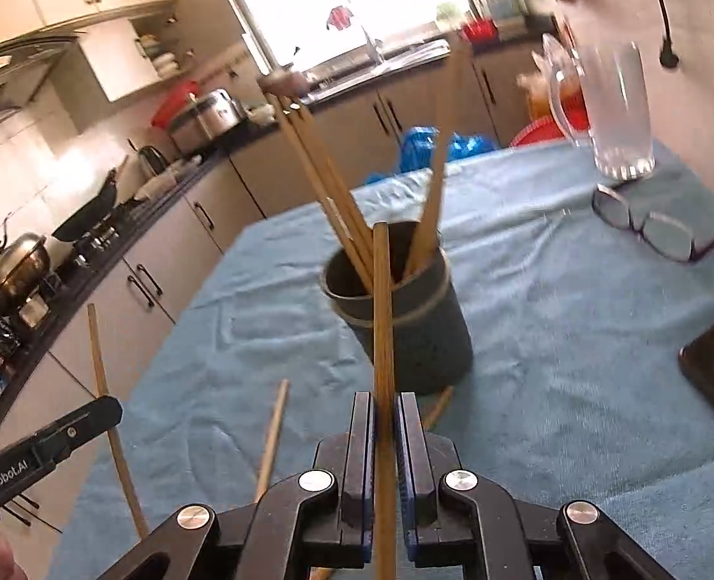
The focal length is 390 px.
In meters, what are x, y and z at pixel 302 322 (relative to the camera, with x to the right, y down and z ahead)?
(-0.057, 0.034, 0.406)

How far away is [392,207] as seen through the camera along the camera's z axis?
1.722 ft

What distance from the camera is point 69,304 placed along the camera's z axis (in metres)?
0.868

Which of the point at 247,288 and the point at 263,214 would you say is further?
the point at 263,214

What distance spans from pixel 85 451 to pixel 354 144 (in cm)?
140.7

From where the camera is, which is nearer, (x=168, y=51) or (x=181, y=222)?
(x=181, y=222)

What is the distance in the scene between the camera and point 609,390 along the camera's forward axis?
0.205 m

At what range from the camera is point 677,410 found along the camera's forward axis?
0.169m

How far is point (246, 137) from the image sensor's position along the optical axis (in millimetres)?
1544

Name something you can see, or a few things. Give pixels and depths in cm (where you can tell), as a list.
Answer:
- dark round holder (418,333): 23.5 cm
- clear glass jug (616,116)

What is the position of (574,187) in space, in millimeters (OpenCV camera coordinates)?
(246, -119, 387)

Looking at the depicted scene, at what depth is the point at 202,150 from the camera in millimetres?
1584

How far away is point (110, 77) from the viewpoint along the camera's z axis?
126.8 cm

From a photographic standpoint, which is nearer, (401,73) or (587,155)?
(587,155)

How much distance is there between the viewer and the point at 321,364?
343 millimetres

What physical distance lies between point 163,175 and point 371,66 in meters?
1.071

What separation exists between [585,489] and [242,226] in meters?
1.650

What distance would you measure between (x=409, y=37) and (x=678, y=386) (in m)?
1.964
